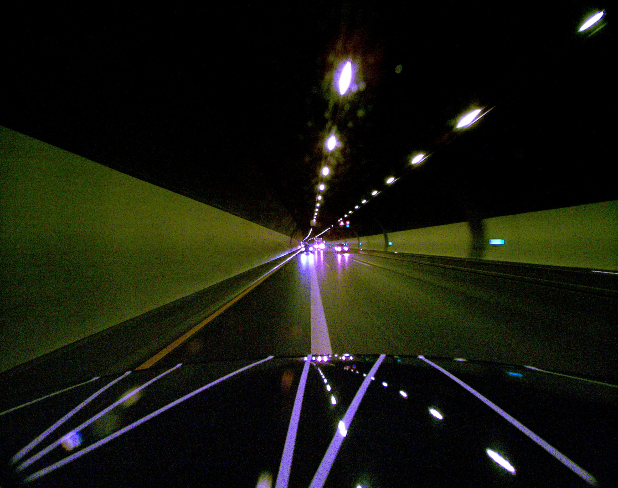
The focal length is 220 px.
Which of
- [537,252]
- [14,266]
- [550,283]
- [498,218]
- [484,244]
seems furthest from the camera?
[484,244]

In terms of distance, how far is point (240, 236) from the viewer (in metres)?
12.3

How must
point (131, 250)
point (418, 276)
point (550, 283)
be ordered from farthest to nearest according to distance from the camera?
point (418, 276), point (550, 283), point (131, 250)

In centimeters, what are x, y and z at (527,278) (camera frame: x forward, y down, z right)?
(736, 110, 738)

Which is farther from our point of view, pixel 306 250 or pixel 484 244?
pixel 306 250

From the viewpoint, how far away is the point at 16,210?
292 cm

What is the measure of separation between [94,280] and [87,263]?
1.06ft

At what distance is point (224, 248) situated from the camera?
994 centimetres

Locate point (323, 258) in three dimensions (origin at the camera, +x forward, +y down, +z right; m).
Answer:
(24.45, 1.37, 1.52)

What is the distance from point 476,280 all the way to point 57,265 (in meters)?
12.6

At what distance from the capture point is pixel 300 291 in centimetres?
769

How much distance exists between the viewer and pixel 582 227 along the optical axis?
33.5 feet

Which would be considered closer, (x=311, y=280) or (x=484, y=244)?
(x=311, y=280)

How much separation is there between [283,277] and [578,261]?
14.2m

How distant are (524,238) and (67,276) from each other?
19374 millimetres

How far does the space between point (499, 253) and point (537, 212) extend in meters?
3.63

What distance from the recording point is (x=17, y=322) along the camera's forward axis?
2.83 meters

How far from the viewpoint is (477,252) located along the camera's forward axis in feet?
54.3

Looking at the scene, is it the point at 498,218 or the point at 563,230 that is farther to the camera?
the point at 498,218

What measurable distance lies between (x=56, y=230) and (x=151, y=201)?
2069mm

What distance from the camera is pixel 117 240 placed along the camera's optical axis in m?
4.44

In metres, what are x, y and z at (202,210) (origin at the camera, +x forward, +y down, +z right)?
(7.66, -1.29, -3.80)

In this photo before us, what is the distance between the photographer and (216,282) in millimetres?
8445
